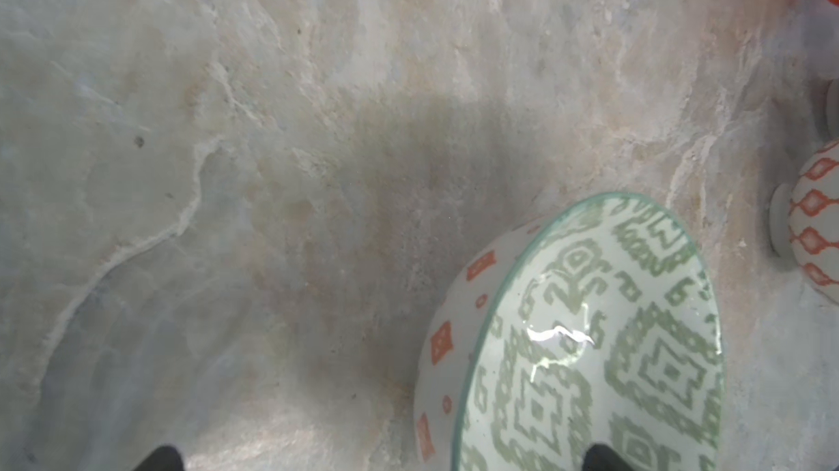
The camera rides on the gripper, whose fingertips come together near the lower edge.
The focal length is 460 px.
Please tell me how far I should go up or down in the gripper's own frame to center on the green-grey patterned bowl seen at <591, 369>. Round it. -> Down 0.04 m
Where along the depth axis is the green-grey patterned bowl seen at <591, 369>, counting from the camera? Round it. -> 0.17 m
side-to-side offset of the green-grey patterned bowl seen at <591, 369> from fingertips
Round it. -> Right 0.08 m
